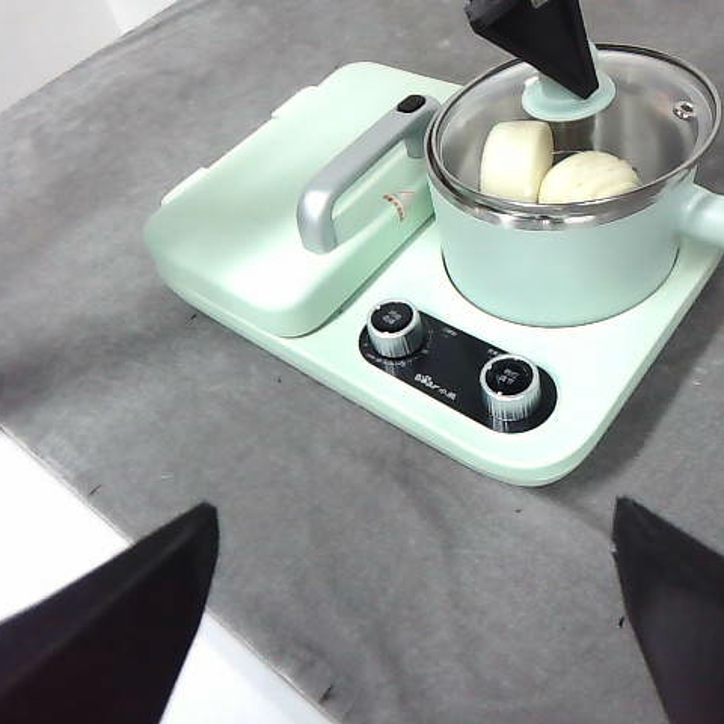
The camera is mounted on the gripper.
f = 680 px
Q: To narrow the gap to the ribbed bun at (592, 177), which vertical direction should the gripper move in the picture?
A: up
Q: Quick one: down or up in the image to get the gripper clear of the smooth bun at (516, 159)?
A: down
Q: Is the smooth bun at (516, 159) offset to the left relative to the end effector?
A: nope
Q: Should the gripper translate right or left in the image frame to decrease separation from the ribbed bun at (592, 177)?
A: right
